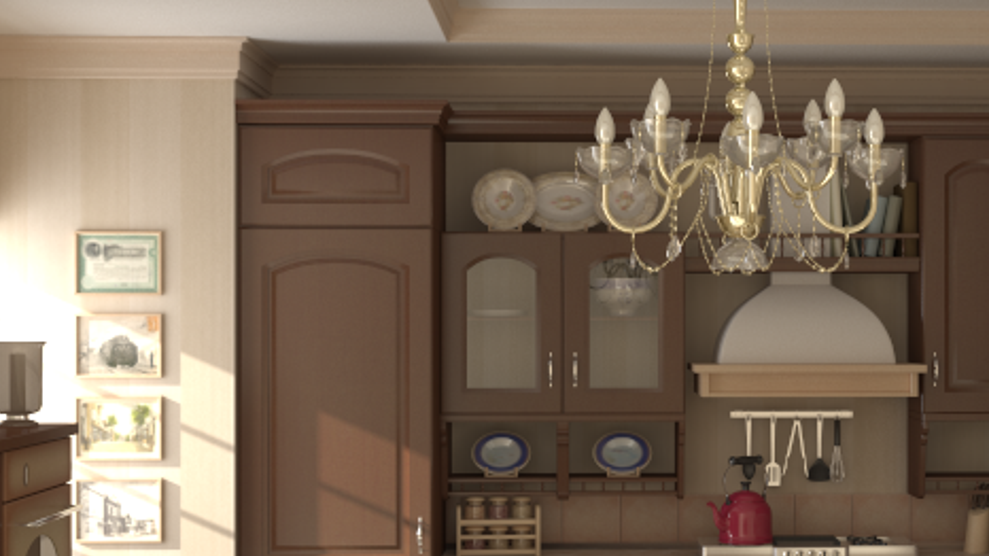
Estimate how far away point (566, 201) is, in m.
6.343
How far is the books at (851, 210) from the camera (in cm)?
643.4
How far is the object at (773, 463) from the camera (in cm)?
650.9
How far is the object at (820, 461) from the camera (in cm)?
652.6
